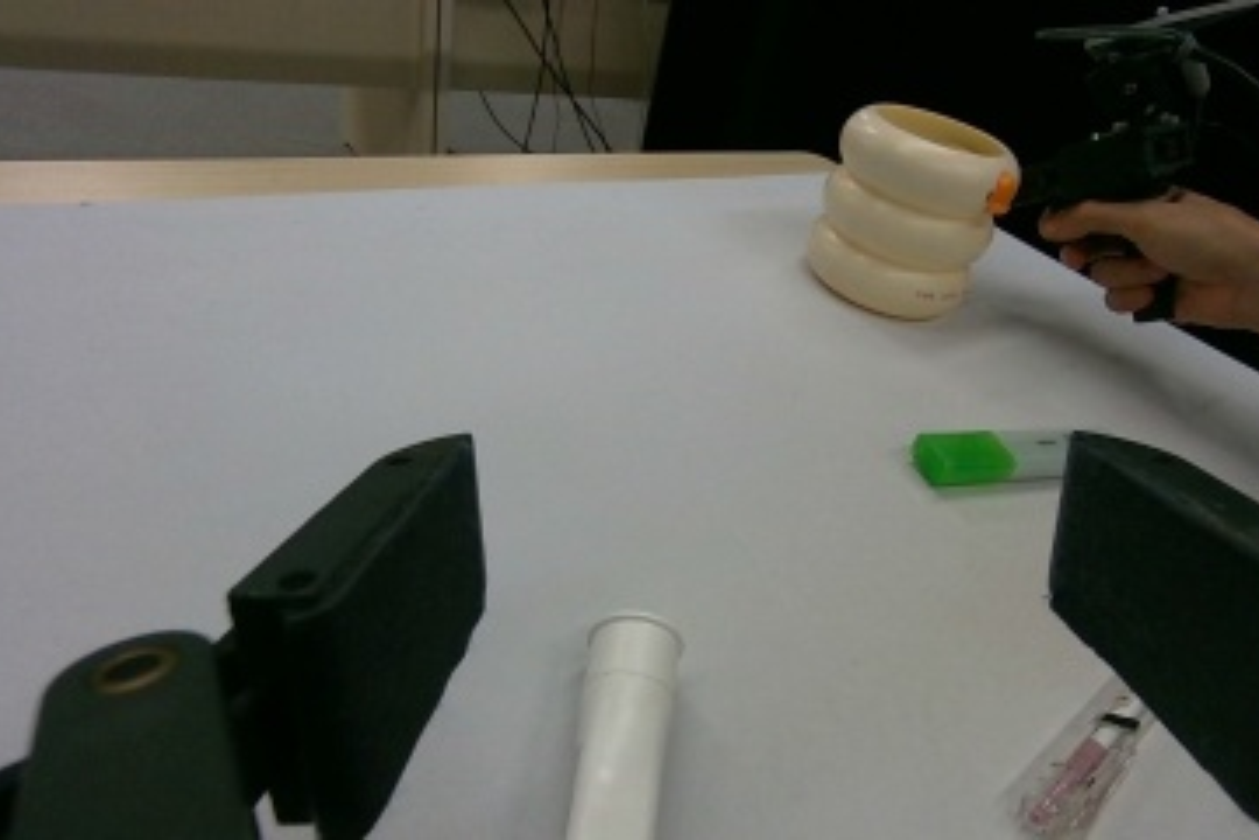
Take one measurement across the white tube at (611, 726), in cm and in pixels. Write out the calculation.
Actual size ≈ 2.1 cm
Edge pixels: (578, 722), (665, 733)
Apparent size = √((665 − 578)² + (733 − 722)²) = 88 px
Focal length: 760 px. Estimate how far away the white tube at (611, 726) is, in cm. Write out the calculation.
Distance from the camera = focal length × actual size / apparent size = 760 × 2.1 / 88 = 18.1 cm
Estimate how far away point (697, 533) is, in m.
0.27
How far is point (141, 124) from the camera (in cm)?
183.5
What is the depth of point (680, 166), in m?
0.63
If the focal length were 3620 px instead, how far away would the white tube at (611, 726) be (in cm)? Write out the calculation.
Distance from the camera = focal length × actual size / apparent size = 3620 × 2.1 / 88 = 86.4 cm
